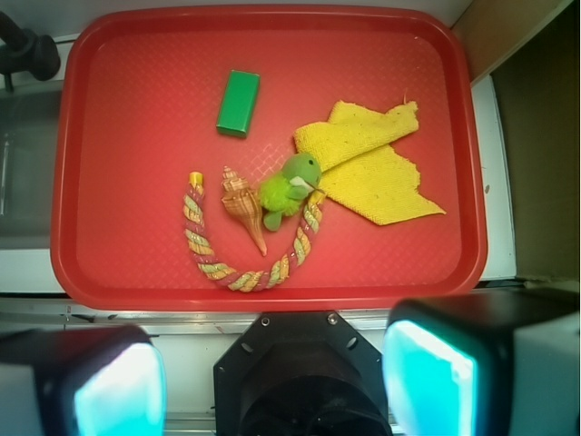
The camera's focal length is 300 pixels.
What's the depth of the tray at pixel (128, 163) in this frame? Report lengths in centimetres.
29.3 centimetres
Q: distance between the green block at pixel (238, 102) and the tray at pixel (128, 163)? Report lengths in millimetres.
125 millimetres
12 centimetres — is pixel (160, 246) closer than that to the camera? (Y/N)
N
